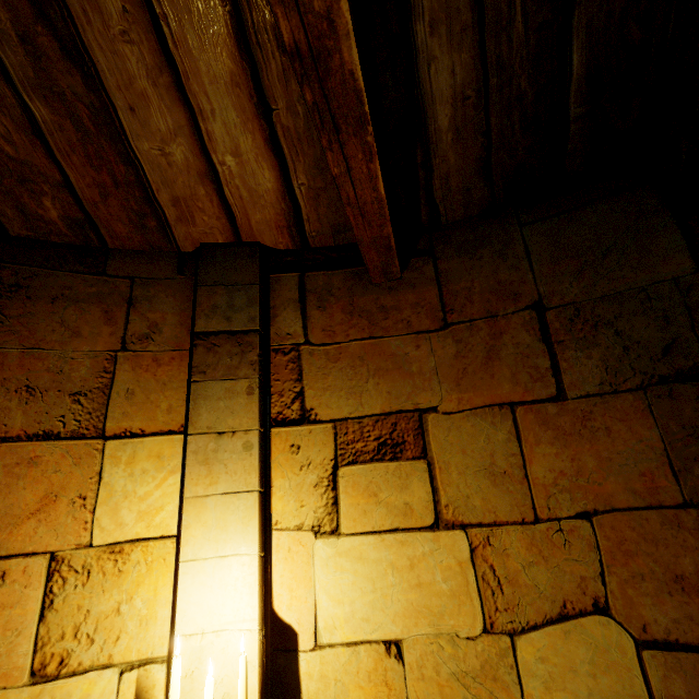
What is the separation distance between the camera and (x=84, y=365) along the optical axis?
243 centimetres

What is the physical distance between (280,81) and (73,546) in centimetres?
284

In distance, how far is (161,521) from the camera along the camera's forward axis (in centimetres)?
223

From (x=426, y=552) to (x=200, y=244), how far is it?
2.74 meters

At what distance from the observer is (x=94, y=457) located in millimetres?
2275

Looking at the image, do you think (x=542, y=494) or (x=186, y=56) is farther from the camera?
(x=542, y=494)

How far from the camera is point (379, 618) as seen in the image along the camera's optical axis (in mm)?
2104

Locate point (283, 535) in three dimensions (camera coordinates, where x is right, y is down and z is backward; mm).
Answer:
(-428, 1206, -2264)

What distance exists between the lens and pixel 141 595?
2.10 meters

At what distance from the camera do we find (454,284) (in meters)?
2.64

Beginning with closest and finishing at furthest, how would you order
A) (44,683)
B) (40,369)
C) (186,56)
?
(186,56), (44,683), (40,369)

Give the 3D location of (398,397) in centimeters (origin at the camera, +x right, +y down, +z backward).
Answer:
(35, 34, -249)

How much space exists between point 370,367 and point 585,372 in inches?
54.0

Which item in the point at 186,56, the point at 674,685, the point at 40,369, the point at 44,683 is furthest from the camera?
the point at 40,369

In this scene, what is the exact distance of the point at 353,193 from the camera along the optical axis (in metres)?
1.85

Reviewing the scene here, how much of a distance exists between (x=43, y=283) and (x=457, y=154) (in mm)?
2984

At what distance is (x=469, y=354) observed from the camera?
2.46 meters

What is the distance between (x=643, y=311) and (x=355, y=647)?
2.63m

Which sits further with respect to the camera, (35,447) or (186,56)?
(35,447)

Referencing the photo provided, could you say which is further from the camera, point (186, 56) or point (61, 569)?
point (61, 569)

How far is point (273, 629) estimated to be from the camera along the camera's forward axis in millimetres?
2104

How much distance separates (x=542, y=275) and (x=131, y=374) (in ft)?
9.74

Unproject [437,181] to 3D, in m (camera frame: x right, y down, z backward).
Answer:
(0.60, -1.14, -2.37)
